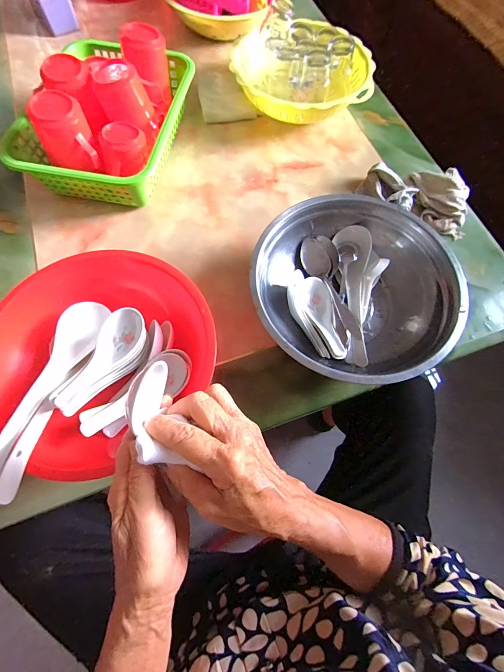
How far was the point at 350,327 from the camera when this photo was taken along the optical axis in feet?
1.32

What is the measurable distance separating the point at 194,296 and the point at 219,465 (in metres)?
0.21

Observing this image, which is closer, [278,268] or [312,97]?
[278,268]

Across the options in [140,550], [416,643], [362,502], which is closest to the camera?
[140,550]

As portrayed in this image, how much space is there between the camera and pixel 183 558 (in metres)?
0.24

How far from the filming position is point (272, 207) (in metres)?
0.51

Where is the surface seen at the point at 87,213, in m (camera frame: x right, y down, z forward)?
(-0.258, -0.192, 0.492)

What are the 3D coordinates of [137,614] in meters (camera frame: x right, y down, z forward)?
(-0.076, 0.184, 0.207)

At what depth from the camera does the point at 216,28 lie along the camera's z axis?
2.042ft

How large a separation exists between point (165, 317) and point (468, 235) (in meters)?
0.47

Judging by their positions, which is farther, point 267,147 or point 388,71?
point 388,71

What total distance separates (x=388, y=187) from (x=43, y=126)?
0.50 meters

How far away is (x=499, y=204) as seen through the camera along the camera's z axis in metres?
0.90

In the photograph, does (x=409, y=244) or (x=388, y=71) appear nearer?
(x=409, y=244)

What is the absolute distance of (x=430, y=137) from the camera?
1002mm

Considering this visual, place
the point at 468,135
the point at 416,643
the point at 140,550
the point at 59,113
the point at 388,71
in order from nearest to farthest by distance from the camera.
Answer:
1. the point at 140,550
2. the point at 416,643
3. the point at 59,113
4. the point at 468,135
5. the point at 388,71

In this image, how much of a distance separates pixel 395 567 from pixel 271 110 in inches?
25.36

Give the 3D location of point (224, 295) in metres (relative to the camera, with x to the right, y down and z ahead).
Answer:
(-0.040, -0.059, 0.453)

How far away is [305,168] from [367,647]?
23.79 inches

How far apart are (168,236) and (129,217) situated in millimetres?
75

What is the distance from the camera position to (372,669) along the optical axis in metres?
0.20

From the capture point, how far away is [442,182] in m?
0.49

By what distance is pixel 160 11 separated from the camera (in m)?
0.73
